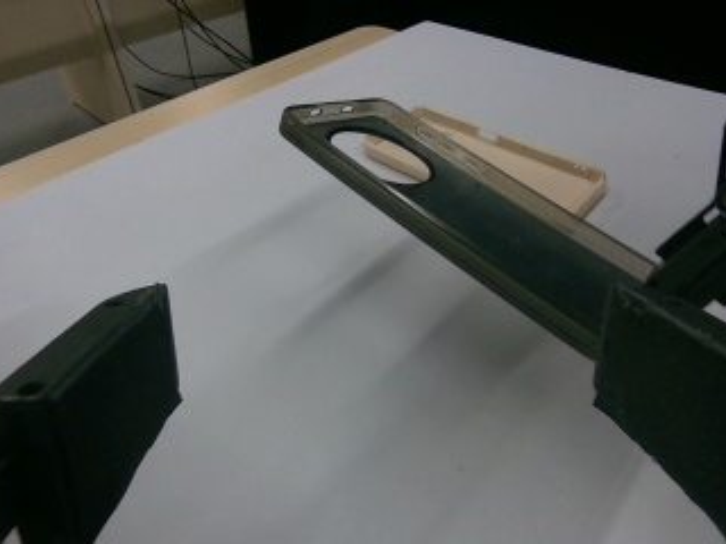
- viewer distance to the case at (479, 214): 21.6 centimetres
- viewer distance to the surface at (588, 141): 40.2 centimetres
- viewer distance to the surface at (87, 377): 6.6 centimetres
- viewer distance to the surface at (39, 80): 211.8 centimetres
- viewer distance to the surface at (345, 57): 53.1 centimetres
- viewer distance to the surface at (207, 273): 29.7 centimetres
